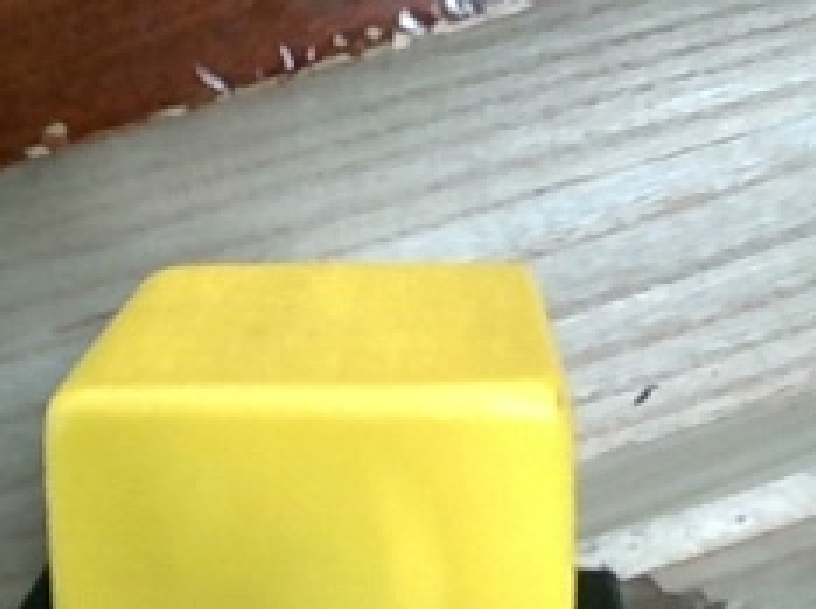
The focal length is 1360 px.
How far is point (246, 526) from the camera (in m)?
0.132
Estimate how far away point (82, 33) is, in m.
0.172
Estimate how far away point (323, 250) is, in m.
0.269
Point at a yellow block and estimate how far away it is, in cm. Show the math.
Position in the image: (306, 460)
Opposite edges: (51, 565), (573, 559)
Size in pixels = √((573 − 51)² + (565 − 559)²) = 522 px
Physical size ≈ 5.1 cm
Distance from the camera = focal length × physical size / size in pixels = 1360 × 5.1 / 522 = 13.3 cm
